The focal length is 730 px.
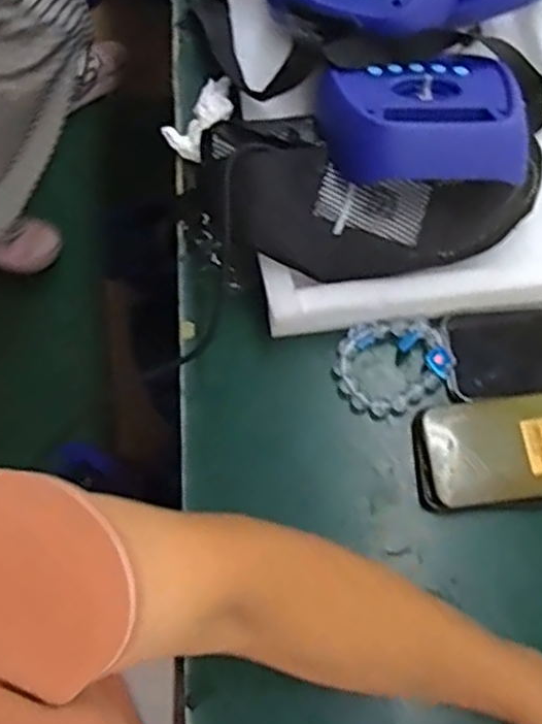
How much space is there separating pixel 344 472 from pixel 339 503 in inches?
0.93

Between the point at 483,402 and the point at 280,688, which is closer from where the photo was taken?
the point at 280,688

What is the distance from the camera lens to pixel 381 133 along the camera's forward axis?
1.696 ft

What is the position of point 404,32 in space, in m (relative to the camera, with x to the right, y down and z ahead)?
(0.107, -0.261, 0.579)

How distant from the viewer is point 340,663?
409 millimetres

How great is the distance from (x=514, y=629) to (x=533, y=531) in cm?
7.0

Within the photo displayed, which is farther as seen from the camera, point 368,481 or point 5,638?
point 368,481

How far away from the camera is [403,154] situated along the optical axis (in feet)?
1.714

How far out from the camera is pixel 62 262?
139.4cm

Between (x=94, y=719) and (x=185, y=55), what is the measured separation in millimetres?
560

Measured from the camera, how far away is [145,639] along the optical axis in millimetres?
323

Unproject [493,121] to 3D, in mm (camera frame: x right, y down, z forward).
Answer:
(156, -169, 509)

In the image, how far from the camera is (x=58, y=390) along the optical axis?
1.427 metres

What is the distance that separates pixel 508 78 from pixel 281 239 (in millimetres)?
229

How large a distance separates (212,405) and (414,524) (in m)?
0.176

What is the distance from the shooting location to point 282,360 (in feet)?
1.887

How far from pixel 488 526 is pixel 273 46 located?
1.492ft

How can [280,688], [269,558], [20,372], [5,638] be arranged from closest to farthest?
1. [5,638]
2. [269,558]
3. [280,688]
4. [20,372]

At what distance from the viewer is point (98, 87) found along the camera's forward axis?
155.7 cm

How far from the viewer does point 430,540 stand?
1.733ft

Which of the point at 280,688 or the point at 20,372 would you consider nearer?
the point at 280,688

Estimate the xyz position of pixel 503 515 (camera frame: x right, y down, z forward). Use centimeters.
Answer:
(17.0, 11.2, 52.7)

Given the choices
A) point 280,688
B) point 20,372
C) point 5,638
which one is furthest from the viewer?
point 20,372
